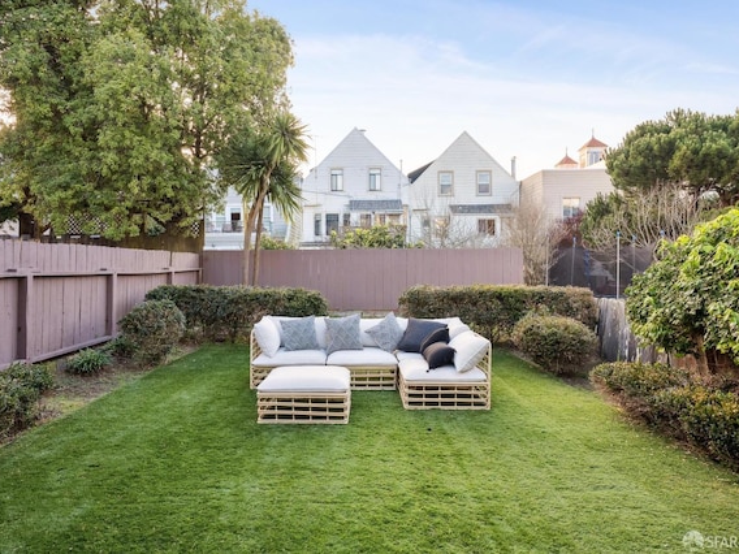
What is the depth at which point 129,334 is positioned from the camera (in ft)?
22.2

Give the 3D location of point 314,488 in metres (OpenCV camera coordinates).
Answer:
(-0.37, 1.41, 3.24)

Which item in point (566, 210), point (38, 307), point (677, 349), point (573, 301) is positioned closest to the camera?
point (677, 349)

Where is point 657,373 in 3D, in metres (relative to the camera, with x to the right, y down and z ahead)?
(2.78, 0.94, 4.80)

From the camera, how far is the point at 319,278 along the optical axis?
503 inches

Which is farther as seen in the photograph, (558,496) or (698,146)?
(698,146)

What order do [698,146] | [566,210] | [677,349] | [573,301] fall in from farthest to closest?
[566,210], [698,146], [573,301], [677,349]

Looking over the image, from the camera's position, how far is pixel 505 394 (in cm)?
585

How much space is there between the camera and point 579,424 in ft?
15.8

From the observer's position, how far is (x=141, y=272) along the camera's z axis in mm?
8599

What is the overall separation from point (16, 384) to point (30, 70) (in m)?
8.79

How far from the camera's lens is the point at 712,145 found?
563 inches

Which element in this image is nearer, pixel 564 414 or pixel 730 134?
pixel 564 414

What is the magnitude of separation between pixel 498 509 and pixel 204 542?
1.72 metres

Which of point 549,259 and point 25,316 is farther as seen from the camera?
point 549,259

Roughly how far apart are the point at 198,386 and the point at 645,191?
49.6 ft

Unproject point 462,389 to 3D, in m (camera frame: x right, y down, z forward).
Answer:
(0.99, 1.20, 5.25)

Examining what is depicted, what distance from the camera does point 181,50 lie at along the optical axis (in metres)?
11.4

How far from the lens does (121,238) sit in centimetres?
1180

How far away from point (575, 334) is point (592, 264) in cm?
1047

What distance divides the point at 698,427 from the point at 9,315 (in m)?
6.84

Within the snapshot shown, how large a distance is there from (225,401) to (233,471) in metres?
1.95

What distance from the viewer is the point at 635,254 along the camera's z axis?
1497 centimetres
